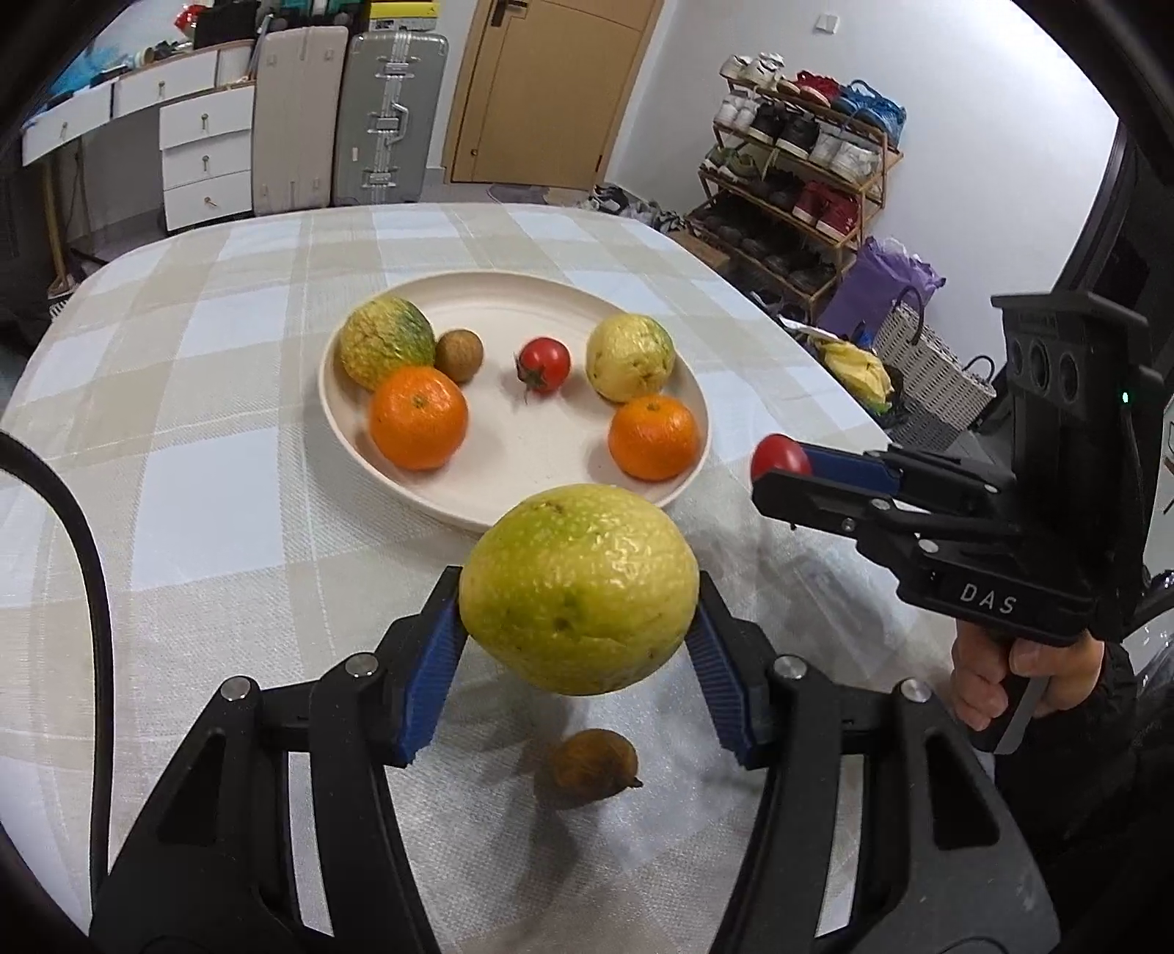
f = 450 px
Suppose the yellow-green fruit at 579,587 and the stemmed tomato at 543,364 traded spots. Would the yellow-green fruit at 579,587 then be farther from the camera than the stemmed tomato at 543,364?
yes
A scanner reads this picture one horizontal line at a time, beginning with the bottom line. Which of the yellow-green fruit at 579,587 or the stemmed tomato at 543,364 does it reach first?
the yellow-green fruit
